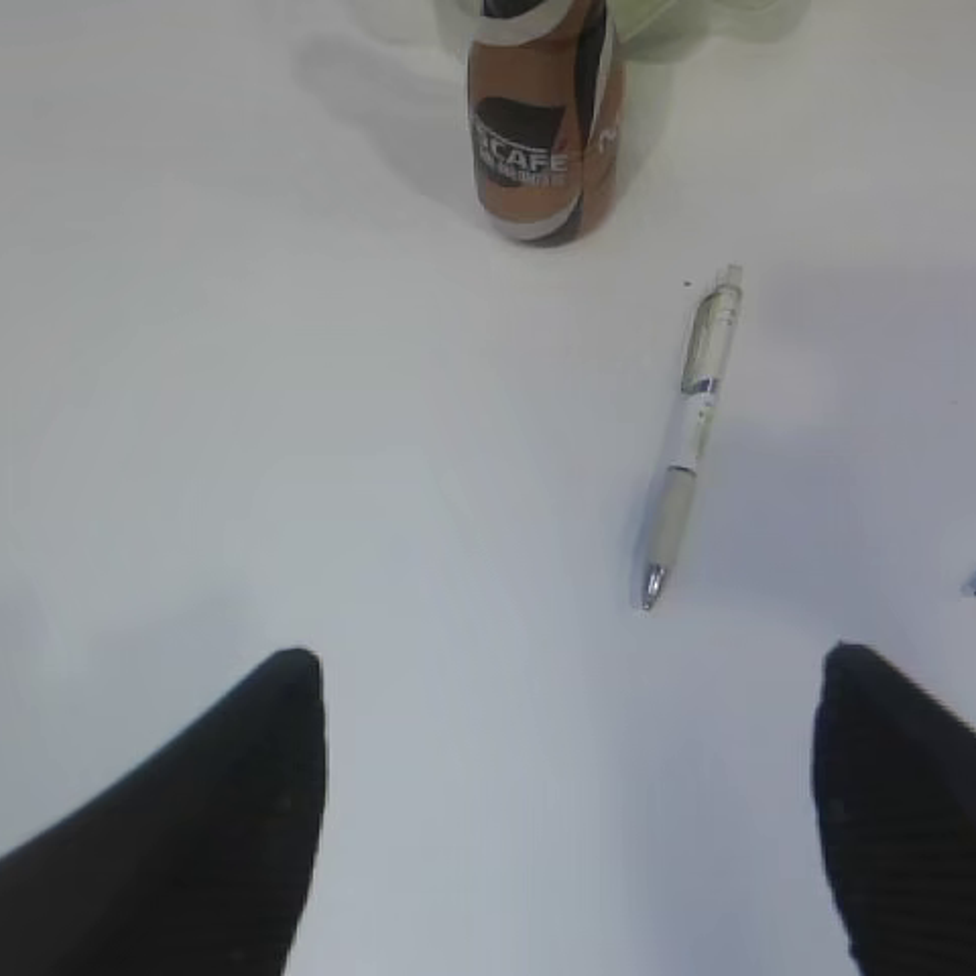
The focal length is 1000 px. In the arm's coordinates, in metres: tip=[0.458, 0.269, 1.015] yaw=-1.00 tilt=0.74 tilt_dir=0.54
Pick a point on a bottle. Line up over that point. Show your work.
Bottle: at (543, 55)
Going straight down, the gripper lands at: (534, 801)
Error right in the picture: about -0.003 m
Error up in the picture: about 0.225 m
Picture right, in the arm's axes = (cos(yaw), sin(yaw)) = (cos(-1.00), sin(-1.00)) = (0.540, -0.841)
Picture up, in the arm's axes = (-sin(yaw), cos(yaw)) = (0.841, 0.540)
Move = error right * picture right + error up * picture up = -0.003 * (0.540, -0.841) + 0.225 * (0.841, 0.540) = (0.188, 0.124) m
Target = tip + move = (0.458, 0.269) + (0.188, 0.124) = (0.646, 0.393) m
Length of the move = sqrt(0.188^2 + 0.124^2) = 0.225 m
Lined up to begin with (within 0.02 m)? 0.225 >= 0.02, so no
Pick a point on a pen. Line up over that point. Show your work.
Pen: at (716, 316)
Going straight down, the gripper lands at: (534, 801)
Error right in the picture: about 0.070 m
Error up in the picture: about 0.185 m
Picture right, in the arm's axes = (cos(yaw), sin(yaw)) = (cos(-1.00), sin(-1.00)) = (0.540, -0.841)
Picture up, in the arm's axes = (-sin(yaw), cos(yaw)) = (0.841, 0.540)
Move = error right * picture right + error up * picture up = 0.070 * (0.540, -0.841) + 0.185 * (0.841, 0.540) = (0.193, 0.041) m
Target = tip + move = (0.458, 0.269) + (0.193, 0.041) = (0.651, 0.310) m
Length of the move = sqrt(0.193^2 + 0.041^2) = 0.197 m
Lined up to begin with (within 0.02 m)? 0.197 >= 0.02, so no
